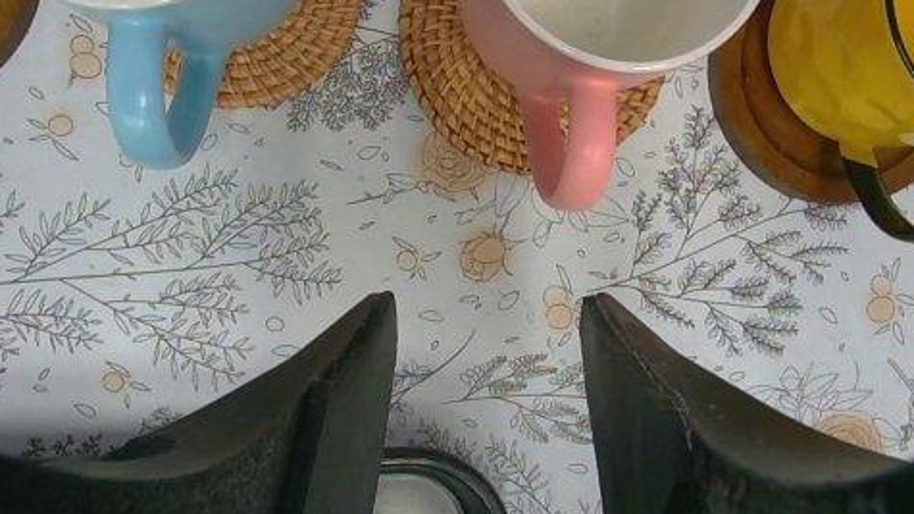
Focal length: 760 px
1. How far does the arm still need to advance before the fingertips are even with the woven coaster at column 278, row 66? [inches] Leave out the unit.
5.5
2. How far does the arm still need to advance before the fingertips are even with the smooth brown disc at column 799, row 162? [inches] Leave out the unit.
5.1
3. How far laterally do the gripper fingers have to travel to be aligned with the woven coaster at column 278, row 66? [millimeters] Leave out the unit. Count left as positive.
79
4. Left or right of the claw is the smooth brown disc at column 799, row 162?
right
